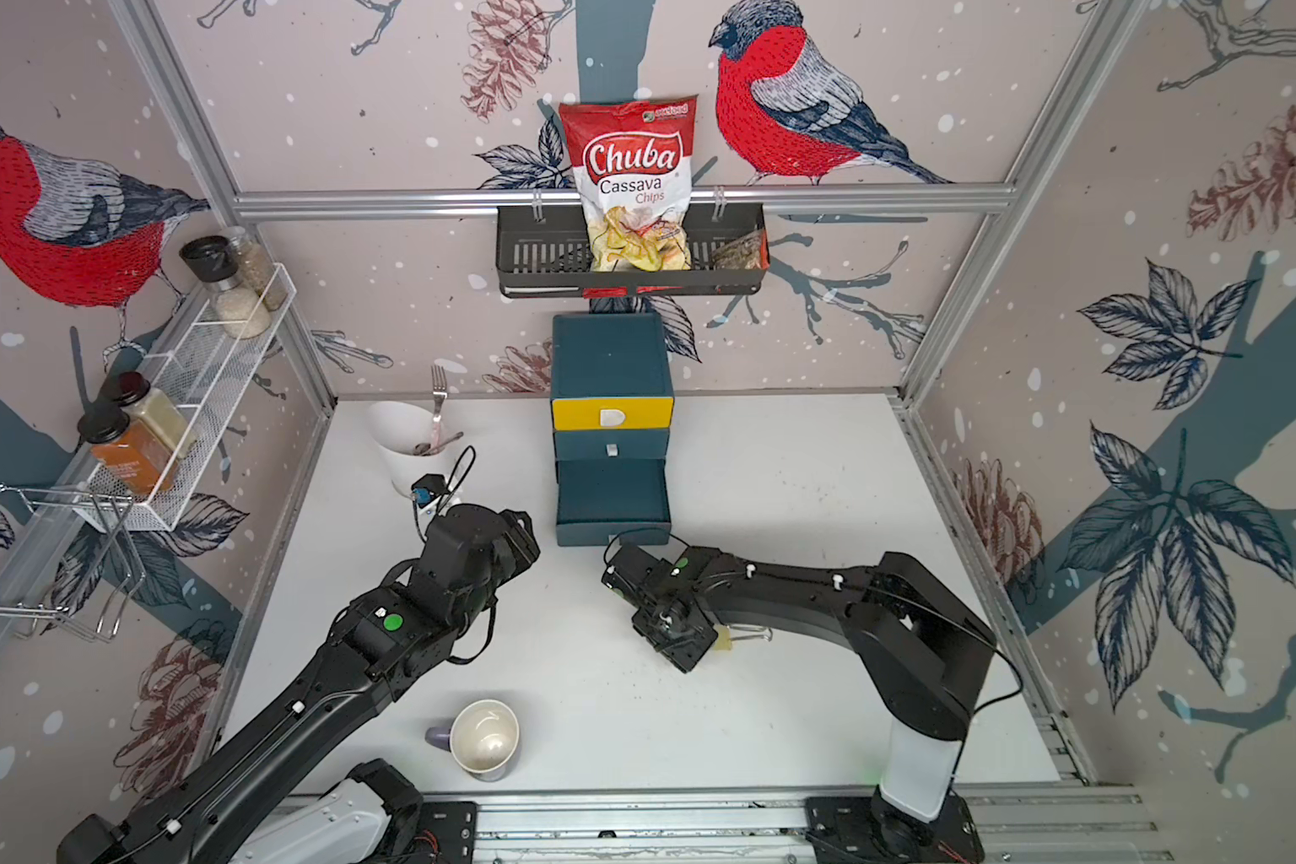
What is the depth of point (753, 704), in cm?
85.2
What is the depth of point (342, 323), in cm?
113.9
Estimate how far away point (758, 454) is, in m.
1.131
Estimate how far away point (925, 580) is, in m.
0.513
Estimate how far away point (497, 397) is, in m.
1.262
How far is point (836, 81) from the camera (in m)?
0.853
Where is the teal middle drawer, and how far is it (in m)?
(618, 443), 1.002 m
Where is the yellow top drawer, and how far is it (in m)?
(616, 413), 0.944 m
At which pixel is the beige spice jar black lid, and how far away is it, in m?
(132, 392), 0.654 m
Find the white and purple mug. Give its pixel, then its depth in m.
(484, 736), 0.817 m
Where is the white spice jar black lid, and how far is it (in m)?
(213, 259), 0.786 m
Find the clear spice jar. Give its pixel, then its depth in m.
(256, 265), 0.863 m
